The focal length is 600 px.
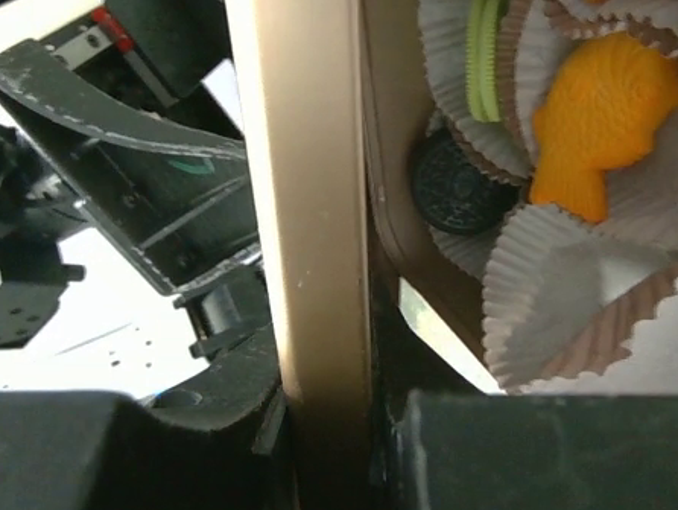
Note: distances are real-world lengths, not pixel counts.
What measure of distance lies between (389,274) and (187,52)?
133 millimetres

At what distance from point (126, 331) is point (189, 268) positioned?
12.54 inches

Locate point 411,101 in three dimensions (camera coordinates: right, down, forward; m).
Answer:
(0.031, -0.066, 0.251)

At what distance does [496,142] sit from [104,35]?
0.162m

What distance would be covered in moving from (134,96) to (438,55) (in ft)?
0.420

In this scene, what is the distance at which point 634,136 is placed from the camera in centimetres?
16.7

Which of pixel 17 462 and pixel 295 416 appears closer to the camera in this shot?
pixel 17 462

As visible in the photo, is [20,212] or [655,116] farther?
[20,212]

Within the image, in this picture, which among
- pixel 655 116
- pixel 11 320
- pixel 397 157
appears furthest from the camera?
pixel 11 320

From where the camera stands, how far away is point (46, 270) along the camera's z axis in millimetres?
320

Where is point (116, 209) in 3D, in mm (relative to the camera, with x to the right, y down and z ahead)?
(-78, -16, 213)

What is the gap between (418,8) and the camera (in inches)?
8.97

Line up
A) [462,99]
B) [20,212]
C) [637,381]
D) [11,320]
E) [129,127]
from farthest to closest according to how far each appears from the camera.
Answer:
[11,320]
[20,212]
[462,99]
[129,127]
[637,381]

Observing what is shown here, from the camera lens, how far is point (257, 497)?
0.057m

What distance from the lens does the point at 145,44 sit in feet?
0.812

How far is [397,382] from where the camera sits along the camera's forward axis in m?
0.084

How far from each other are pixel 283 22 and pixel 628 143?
147mm

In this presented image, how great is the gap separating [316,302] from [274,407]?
0.54 inches

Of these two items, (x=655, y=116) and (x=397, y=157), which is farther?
(x=397, y=157)

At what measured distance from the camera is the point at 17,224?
29.6 centimetres

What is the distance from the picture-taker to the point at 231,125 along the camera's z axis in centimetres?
29.0

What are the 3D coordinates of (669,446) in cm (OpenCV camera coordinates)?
(1.8, 1.0, 3.2)

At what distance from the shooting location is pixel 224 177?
0.208 metres
